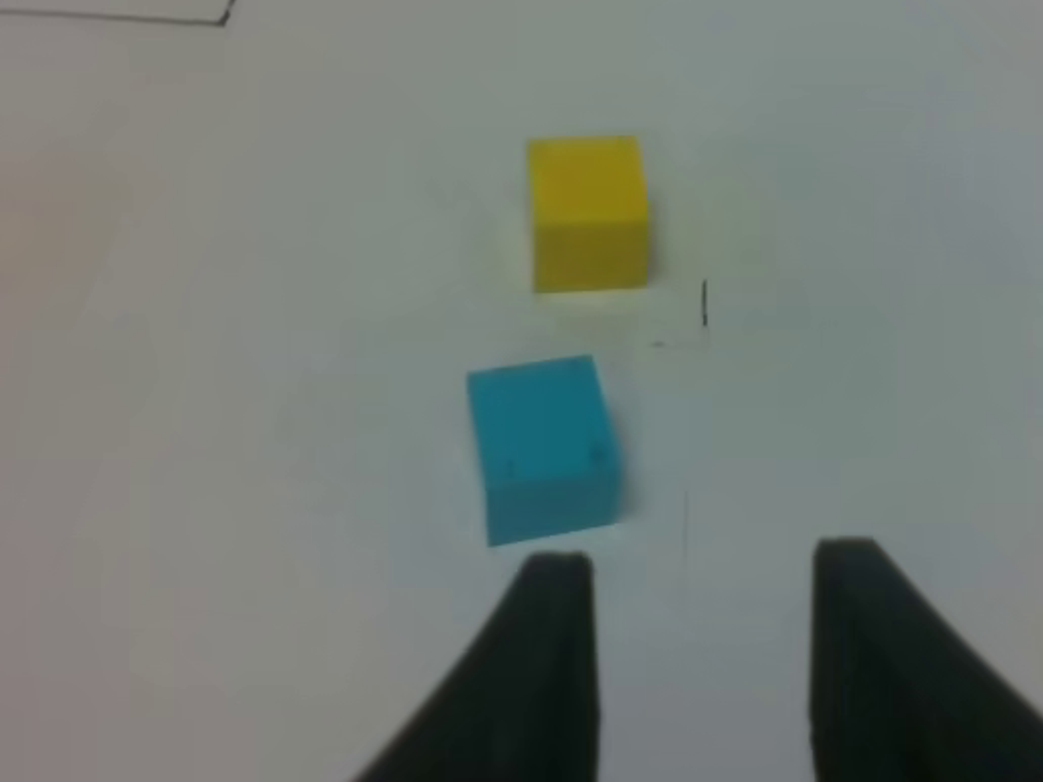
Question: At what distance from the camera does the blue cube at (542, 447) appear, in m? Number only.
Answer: 0.36

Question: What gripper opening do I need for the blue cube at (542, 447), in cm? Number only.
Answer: 4

